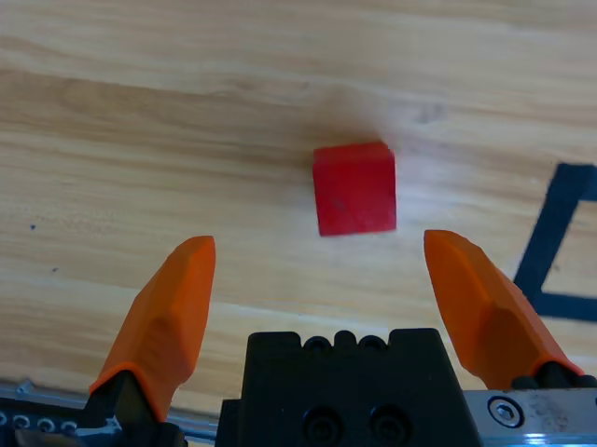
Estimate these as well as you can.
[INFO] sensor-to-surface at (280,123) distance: 213 mm
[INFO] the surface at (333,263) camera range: 244 mm
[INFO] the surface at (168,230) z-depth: 245 mm
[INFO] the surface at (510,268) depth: 235 mm
